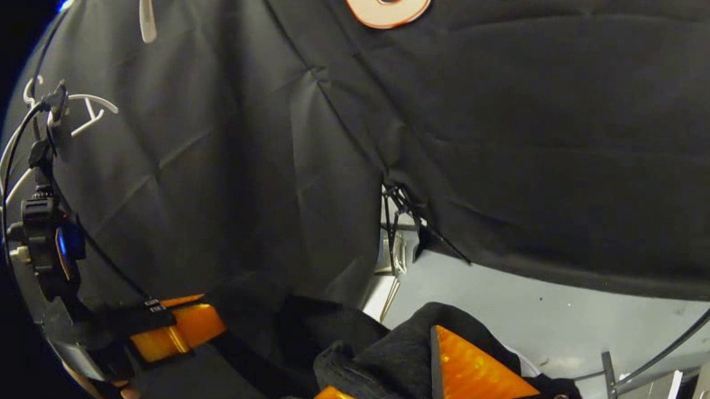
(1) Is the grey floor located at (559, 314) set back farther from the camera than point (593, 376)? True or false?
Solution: true
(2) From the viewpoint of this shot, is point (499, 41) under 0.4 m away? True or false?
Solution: false
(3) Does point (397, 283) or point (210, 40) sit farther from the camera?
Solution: point (397, 283)
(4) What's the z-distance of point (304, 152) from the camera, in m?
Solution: 1.038
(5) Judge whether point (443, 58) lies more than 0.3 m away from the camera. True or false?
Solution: true
